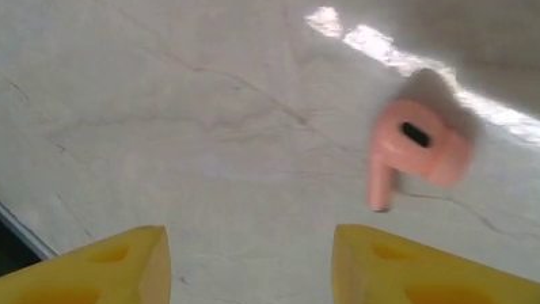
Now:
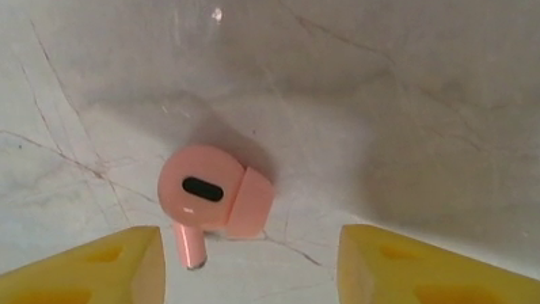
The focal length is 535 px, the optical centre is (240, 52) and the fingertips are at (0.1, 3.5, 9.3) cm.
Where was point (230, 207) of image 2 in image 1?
[436, 156]
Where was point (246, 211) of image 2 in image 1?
[448, 163]
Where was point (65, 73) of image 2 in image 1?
[297, 29]
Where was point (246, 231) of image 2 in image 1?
[445, 182]
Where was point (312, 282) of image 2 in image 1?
[487, 246]
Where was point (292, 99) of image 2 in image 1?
[505, 72]
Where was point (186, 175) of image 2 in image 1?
[399, 123]
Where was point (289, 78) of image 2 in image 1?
[506, 53]
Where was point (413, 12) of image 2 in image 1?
out of view
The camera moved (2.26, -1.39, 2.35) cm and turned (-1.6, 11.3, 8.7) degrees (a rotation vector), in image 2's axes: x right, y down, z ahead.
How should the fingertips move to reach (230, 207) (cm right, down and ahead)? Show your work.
Match in image 1: (436, 156)
Lens distortion: small
Corrected for the turn = (436, 156) rotated by (1.6, -11.3, -8.7) degrees = (334, 114)
Disparity in x = 334 - 230 = 104 px
Pixels from centre = 334 - 240 = 94 px
Depth = (focal length * move right - pixels from centre * move ahead) / disparity = (535 * 2.26 - 94 * 2.35) / 104 = (1209.1 - 220.9) / 104 = 988.2 / 104 = 9.5 cm
Right of the camera = (x - centre x) * depth / focal length = (230 - 240) * 9.5 / 535 = -0.2 cm
Down from the camera = (y - centre y) * depth / focal length = (207 - 52) * 9.5 / 535 = 2.8 cm
Offset = (right, down, depth) - fingertips = (-0.2, 2.8, 9.5) - (0.1, 3.5, 9.3) = (-0.3, -0.7, 0.2) cm
Between the fingers? maybe
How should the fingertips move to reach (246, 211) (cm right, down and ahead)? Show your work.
Match in image 1: (448, 163)
Lens distortion: small
Corrected for the turn = (448, 163) rotated by (1.6, -11.3, -8.7) degrees = (346, 119)
Disparity in x = 346 - 246 = 100 px
Pixels from centre = 346 - 240 = 106 px
Depth = (focal length * move right - pixels from centre * move ahead) / disparity = (535 * 2.26 - 106 * 2.35) / 100 = (1209.1 - 249.1) / 100 = 960 / 100 = 9.6 cm
Right of the camera = (x - centre x) * depth / focal length = (246 - 240) * 9.6 / 535 = 0.1 cm
Down from the camera = (y - centre y) * depth / focal length = (211 - 52) * 9.6 / 535 = 2.9 cm
Offset = (right, down, depth) - fingertips = (0.1, 2.9, 9.6) - (0.1, 3.5, 9.3) = (0.0, -0.6, 0.3) cm
Between the fingers? maybe
